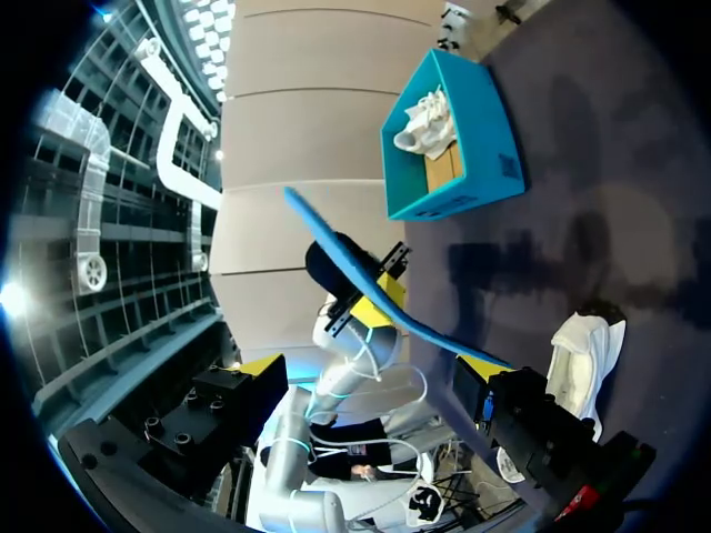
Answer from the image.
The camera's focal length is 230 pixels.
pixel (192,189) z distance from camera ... 11.8 ft
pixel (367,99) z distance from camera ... 4.9 ft
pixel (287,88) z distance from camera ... 4.3 ft
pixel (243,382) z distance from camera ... 0.2 ft
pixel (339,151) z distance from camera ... 5.5 ft
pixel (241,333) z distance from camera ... 5.5 ft
